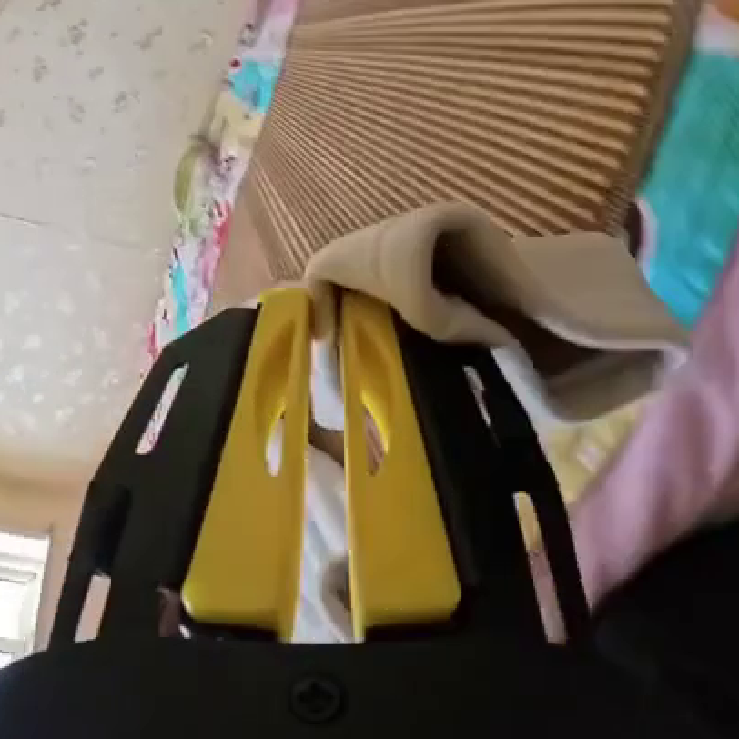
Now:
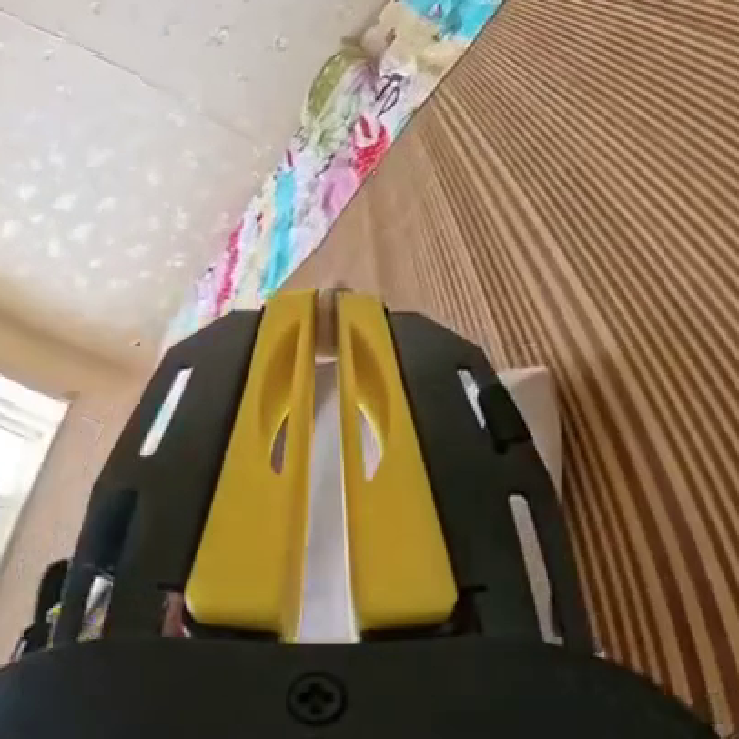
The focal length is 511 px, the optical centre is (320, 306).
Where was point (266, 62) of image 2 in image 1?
[132, 177]
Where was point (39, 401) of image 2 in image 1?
[21, 543]
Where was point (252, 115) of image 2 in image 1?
[134, 226]
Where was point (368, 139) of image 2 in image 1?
[221, 217]
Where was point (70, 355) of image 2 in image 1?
[39, 492]
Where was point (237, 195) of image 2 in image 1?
[143, 302]
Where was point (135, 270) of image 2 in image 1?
[74, 394]
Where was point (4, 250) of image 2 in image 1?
out of view
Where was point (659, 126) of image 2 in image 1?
[354, 145]
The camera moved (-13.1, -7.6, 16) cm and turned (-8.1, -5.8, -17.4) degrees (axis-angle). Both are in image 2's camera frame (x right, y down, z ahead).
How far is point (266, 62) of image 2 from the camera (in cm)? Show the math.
In image 1: (132, 177)
Lens distortion: too large to triangulate
Depth by eye ≈ 163.5 cm
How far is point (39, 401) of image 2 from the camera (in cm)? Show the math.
In image 1: (21, 543)
Lens distortion: too large to triangulate
Depth by eye ≈ 242.7 cm
